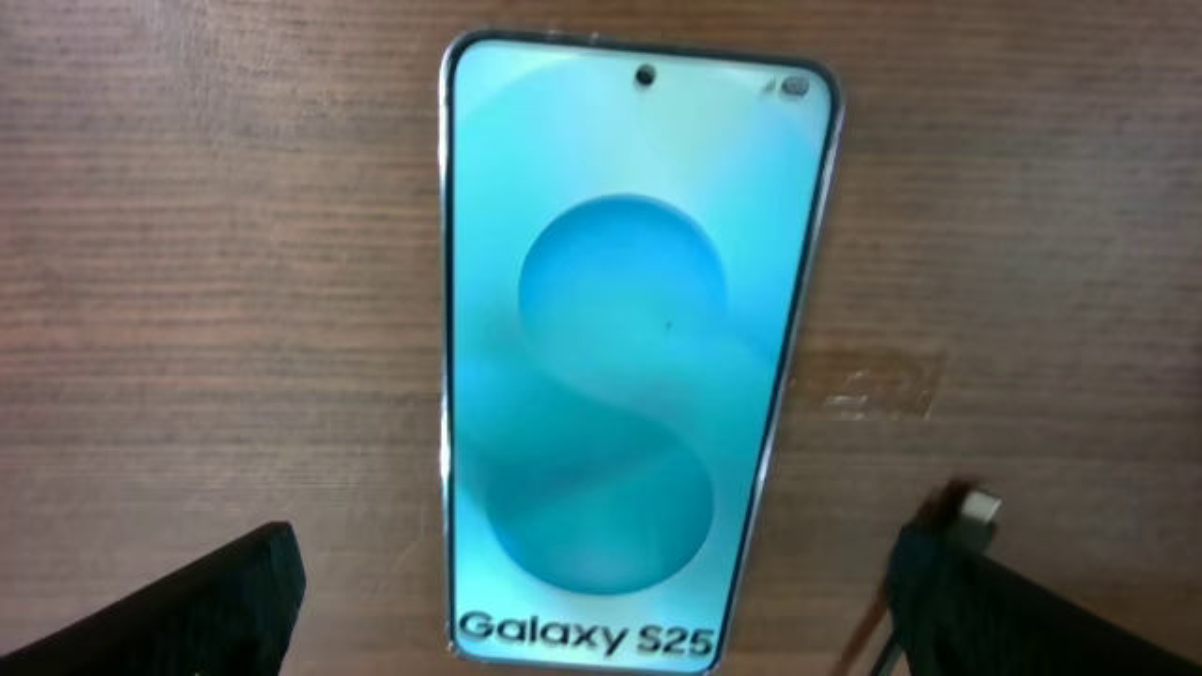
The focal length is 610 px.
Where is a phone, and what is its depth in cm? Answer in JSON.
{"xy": [635, 158], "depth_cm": 11.0}
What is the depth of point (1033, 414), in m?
0.140
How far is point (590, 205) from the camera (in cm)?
11.3
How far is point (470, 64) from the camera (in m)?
0.105
